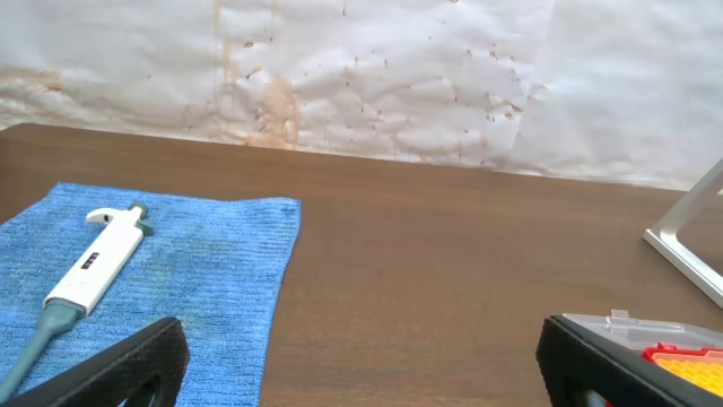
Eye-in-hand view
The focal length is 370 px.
Query: Camera distance of the blue cloth at (x=201, y=273)?
Result: Around 0.341 meters.
Query: Check whether the blue cloth at (x=201, y=273) lies right of the TCP. (yes/no)
Result: No
